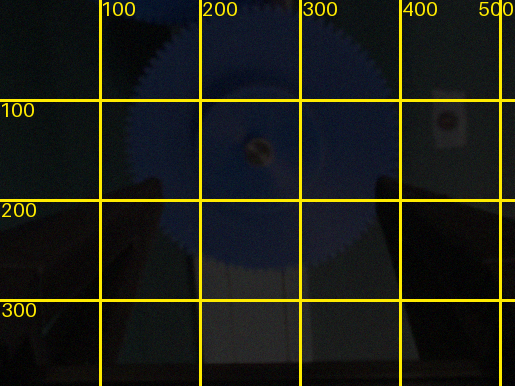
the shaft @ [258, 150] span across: 1.2 cm.
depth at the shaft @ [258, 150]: 24.6 cm.
